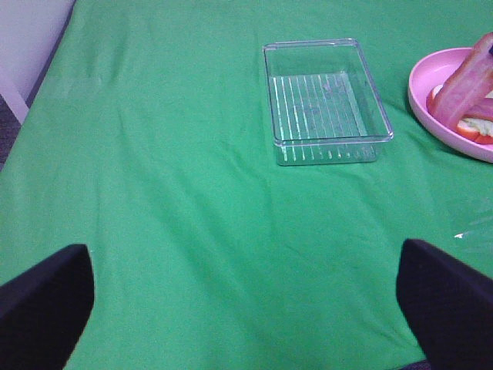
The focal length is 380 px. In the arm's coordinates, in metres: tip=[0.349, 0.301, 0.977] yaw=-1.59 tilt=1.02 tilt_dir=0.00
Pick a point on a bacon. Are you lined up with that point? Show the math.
Bacon: at (470, 84)
Going straight down, the gripper lands: below the picture
Error right in the picture ≈ 0.266 m
Error up in the picture ≈ 0.307 m
Picture right, in the arm's axes = (cos(yaw), sin(yaw)) = (cos(-1.59), sin(-1.59)) = (-0.019, -1.000)
Picture up, in the arm's axes = (-sin(yaw), cos(yaw)) = (1.000, -0.019)
Move = error right · picture right + error up · picture up = 0.266 · (-0.019, -1.000) + 0.307 · (1.000, -0.019) = (0.302, -0.272) m
Goal = tip + move = (0.349, 0.301) + (0.302, -0.272) = (0.651, 0.029) m
Length of the move = √(0.302² + (-0.272)²) = 0.406 m
Lined up (within 0.02 m)? 0.406 ≥ 0.02, so no
